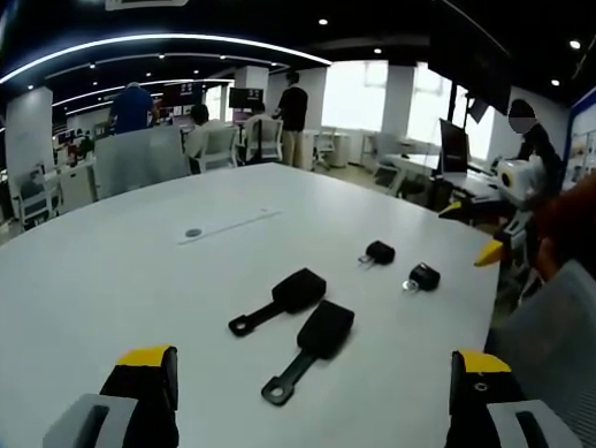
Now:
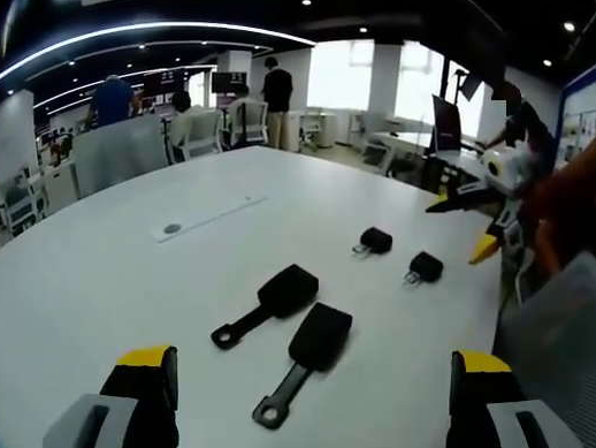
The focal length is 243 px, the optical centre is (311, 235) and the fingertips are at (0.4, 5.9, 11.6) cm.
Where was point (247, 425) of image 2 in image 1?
[256, 401]
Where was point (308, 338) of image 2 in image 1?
[315, 329]
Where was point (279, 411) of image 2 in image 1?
[285, 390]
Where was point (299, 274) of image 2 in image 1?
[309, 277]
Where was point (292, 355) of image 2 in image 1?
[300, 344]
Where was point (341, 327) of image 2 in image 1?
[344, 322]
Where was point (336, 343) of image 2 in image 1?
[339, 335]
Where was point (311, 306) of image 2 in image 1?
[318, 303]
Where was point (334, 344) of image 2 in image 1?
[337, 336]
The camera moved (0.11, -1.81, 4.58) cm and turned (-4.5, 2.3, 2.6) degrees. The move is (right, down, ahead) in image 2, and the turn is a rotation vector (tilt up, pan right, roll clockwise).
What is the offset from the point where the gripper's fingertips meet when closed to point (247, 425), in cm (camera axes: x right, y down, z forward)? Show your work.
In image 1: (256, 401)
Lens distortion: too large to triangulate
Depth ≈ 17.2 cm
Right of the camera ≈ -6.0 cm
Down from the camera ≈ 17.9 cm
Offset = (right, down, depth) − fingertips = (-6.0, 17.9, 17.2) − (0.4, 5.9, 11.6) = (-6.4, 12.0, 5.6) cm
Between the fingers? no
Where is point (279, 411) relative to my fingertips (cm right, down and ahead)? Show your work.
In image 1: (285, 390)
Lens distortion: too large to triangulate
Depth ≈ 18.6 cm
Right of the camera ≈ -3.1 cm
Down from the camera ≈ 16.8 cm
Offset = (right, down, depth) − fingertips = (-3.1, 16.8, 18.6) − (0.4, 5.9, 11.6) = (-3.5, 10.9, 7.0) cm
Between the fingers? no
